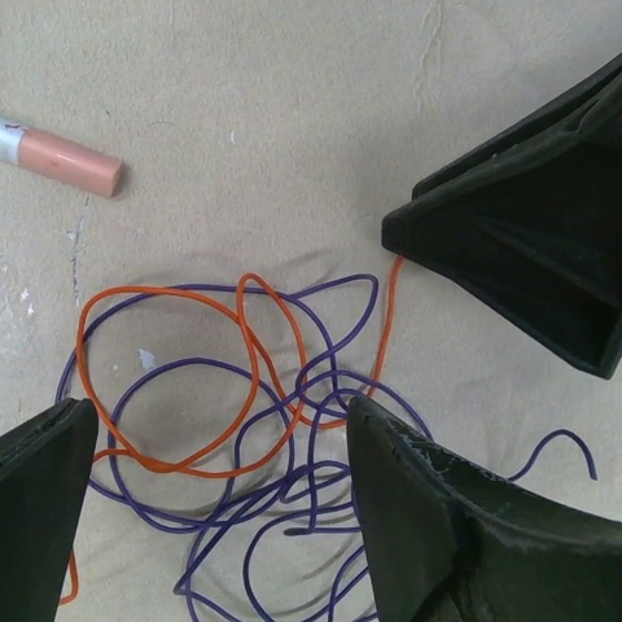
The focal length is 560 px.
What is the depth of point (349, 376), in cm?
20.4
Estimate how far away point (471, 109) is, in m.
0.205
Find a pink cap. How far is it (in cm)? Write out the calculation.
Pixel: (58, 158)
Edge pixels: (19, 144), (119, 180)
Size in pixels = sqrt((119 - 19)**2 + (180 - 144)**2) = 106 px
Physical size ~ 3.2 cm
Distance = focal length * physical size / size in pixels = 560 * 3.2 / 106 = 16.9 cm
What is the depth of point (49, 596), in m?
0.114
